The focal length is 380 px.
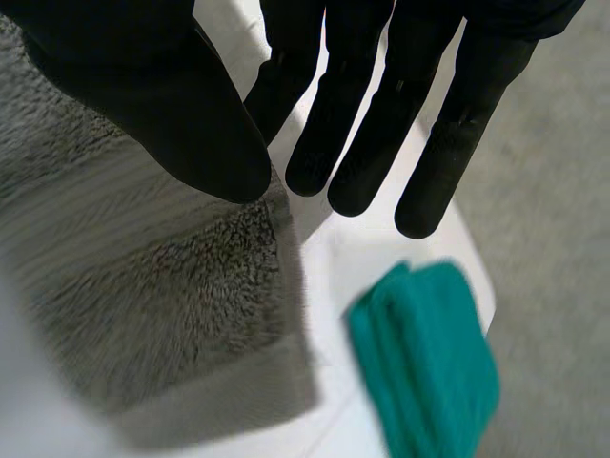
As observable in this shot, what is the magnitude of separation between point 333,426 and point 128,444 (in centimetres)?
15.0

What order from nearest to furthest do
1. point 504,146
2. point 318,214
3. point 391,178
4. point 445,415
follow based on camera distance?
1. point 445,415
2. point 318,214
3. point 391,178
4. point 504,146

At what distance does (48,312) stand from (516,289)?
67.5 centimetres

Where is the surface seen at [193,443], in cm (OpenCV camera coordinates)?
(-5.8, 11.7, 20.0)

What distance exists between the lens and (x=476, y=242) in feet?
2.15

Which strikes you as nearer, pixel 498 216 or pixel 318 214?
pixel 318 214

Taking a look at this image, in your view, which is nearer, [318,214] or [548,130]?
[318,214]

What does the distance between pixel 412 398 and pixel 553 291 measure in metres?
0.46

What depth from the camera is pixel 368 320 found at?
0.979ft

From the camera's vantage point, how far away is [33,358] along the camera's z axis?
0.16m

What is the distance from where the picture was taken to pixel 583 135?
528 mm

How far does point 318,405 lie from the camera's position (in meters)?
0.27

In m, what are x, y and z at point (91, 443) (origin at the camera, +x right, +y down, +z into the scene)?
(-0.095, 0.098, 0.168)

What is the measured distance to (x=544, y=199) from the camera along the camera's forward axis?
577mm

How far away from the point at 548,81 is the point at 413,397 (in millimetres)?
498

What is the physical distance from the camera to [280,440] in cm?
23.9

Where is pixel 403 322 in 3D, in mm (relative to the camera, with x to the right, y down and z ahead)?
(78, 75, 288)

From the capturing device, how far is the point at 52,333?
0.17 metres

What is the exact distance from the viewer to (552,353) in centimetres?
63.3

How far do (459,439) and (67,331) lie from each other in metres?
0.28

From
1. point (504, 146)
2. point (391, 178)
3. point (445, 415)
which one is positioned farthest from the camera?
point (504, 146)

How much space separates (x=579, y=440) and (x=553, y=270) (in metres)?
0.32

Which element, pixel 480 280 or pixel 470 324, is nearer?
pixel 470 324
